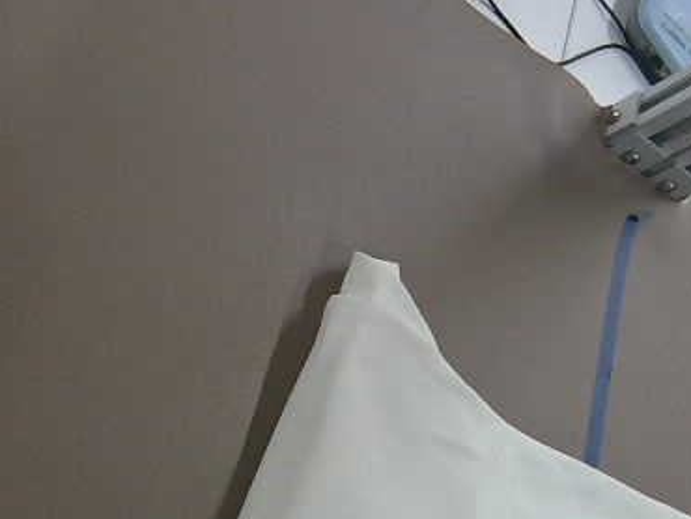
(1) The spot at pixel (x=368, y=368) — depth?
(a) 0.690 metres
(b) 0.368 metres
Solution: b
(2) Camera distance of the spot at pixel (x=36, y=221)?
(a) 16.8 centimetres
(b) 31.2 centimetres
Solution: b
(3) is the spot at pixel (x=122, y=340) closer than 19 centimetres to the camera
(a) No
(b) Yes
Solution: a
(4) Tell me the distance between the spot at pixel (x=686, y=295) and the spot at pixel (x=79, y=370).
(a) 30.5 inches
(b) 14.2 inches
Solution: b
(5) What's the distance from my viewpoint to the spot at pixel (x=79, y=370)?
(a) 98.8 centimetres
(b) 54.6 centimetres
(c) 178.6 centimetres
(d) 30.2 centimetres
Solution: d
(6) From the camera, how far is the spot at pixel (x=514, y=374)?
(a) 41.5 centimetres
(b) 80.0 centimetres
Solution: a
